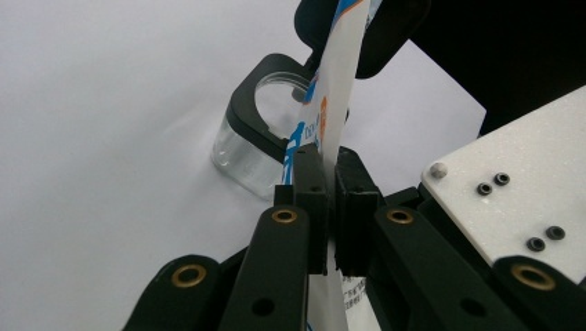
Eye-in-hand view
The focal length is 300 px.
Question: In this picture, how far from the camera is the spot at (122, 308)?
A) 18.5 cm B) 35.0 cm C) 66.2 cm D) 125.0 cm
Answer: A

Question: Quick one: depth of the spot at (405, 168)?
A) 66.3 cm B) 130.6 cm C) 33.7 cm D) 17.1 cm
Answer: C

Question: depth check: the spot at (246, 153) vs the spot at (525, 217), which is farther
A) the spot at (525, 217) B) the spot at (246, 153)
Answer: B

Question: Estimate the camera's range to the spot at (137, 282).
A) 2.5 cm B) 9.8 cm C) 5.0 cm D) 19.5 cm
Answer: D

